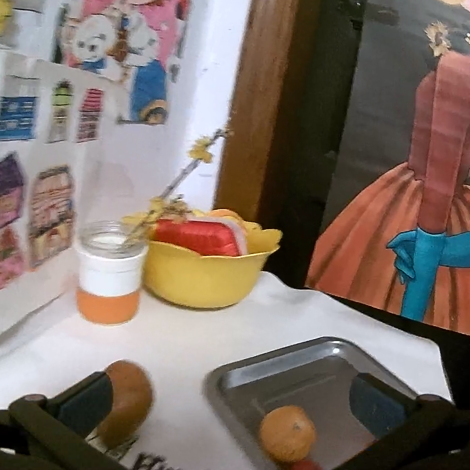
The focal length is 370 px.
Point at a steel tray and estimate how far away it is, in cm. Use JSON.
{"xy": [303, 369], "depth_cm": 41.1}
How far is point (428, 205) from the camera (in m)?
0.721
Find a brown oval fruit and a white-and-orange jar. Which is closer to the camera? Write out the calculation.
Brown oval fruit: at (131, 402), depth ~ 26.9 cm
White-and-orange jar: at (111, 284), depth ~ 40.1 cm
Compare the depths: 26.9 < 40.1
Closer: brown oval fruit
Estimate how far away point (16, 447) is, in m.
0.079
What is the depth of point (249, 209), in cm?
61.8
